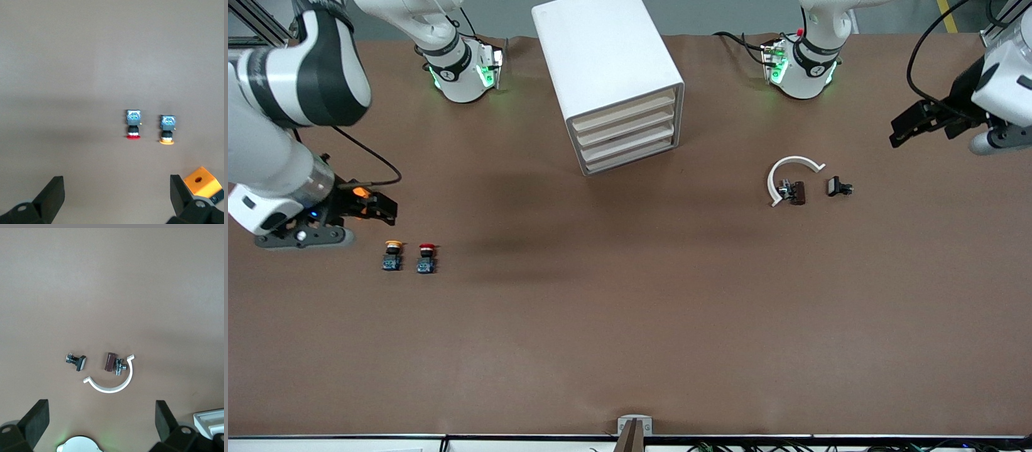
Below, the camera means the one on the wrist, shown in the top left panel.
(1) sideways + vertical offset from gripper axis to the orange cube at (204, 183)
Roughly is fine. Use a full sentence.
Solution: The alignment correction needed for the orange cube at (204, 183) in the gripper's frame is 8 inches right and 6 inches down.
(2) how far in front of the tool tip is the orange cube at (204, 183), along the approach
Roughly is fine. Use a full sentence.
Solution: The approach-axis offset between the TCP and the orange cube at (204, 183) is 11 inches.
